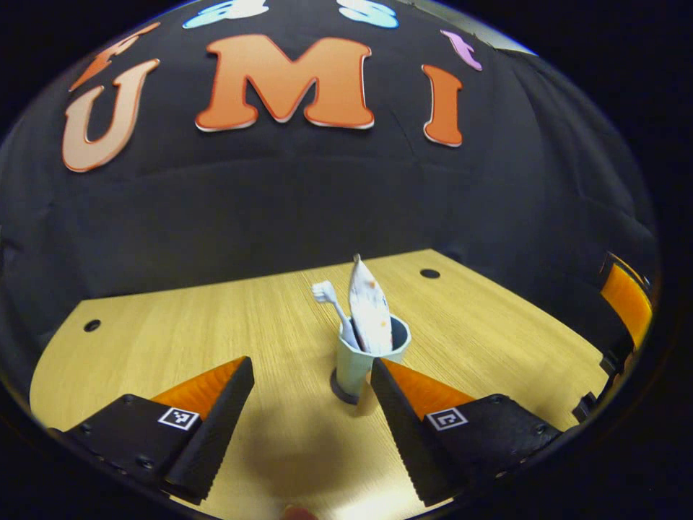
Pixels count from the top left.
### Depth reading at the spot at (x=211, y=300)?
about 17.0 inches

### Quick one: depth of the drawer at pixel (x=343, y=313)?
no drawer in this image

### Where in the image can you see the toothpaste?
(x=370, y=306)

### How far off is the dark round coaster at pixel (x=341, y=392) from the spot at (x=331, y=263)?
about 14.9 inches

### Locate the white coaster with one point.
not found

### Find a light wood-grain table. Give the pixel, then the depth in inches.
(x=221, y=325), 14.4 inches

